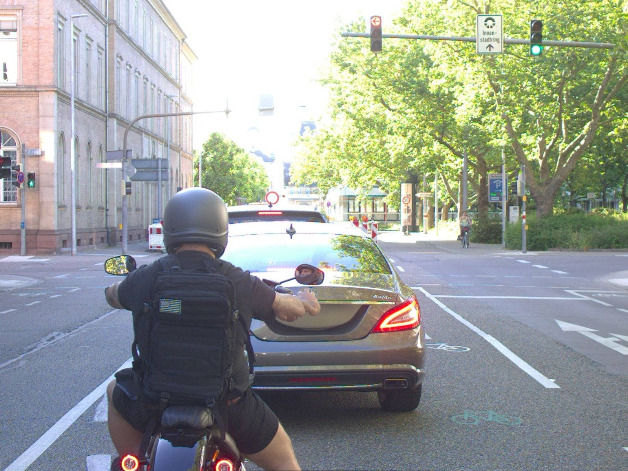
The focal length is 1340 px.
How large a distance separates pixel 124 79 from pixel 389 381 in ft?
174

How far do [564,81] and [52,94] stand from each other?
18803mm

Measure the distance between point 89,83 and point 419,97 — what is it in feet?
72.5

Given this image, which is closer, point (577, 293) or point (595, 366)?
point (595, 366)

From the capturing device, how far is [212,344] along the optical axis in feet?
16.0

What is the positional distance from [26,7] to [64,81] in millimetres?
2956

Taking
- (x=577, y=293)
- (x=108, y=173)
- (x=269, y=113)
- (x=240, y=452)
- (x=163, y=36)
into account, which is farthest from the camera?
(x=163, y=36)

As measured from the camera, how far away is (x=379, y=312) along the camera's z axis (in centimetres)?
908

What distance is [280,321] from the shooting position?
521 cm

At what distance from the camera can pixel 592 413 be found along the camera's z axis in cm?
1037

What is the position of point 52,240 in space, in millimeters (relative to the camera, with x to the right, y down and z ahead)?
(-9383, 166, 48300)

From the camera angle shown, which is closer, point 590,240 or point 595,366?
point 595,366

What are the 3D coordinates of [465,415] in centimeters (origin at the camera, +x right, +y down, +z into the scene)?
(114, 135, 1017)

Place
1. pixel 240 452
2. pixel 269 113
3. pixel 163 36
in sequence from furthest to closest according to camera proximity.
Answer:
pixel 163 36
pixel 269 113
pixel 240 452

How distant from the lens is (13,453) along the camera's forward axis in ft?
28.5

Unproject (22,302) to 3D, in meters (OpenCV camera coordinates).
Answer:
(-5.14, 1.18, 23.73)

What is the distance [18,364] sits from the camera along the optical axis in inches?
554

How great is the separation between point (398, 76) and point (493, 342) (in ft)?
199

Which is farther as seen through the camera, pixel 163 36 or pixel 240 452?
pixel 163 36

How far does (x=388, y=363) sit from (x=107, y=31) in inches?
1972

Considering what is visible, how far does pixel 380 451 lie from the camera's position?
8600 millimetres

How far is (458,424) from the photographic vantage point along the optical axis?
975 centimetres

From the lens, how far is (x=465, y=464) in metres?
8.22
